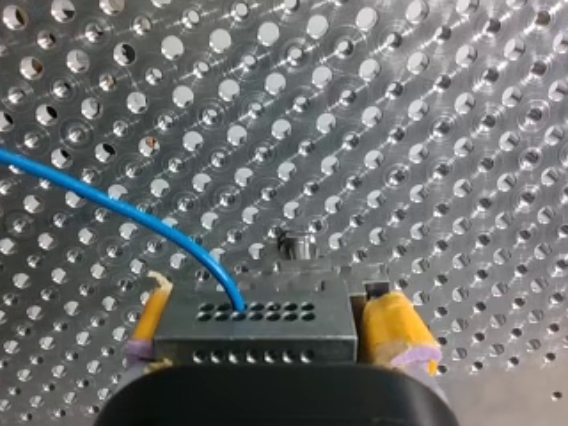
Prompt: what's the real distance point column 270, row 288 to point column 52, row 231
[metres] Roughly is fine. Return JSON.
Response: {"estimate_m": 0.17}

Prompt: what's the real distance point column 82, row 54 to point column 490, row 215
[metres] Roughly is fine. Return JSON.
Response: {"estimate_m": 0.20}

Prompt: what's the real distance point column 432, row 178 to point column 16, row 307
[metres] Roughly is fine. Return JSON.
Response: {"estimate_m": 0.22}

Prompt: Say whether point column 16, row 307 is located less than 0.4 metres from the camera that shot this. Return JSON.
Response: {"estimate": true}

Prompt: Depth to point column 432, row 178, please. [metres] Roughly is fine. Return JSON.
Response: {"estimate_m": 0.25}

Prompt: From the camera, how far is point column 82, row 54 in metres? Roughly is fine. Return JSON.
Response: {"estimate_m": 0.22}

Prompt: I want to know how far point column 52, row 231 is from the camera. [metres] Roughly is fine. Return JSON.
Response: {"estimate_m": 0.26}

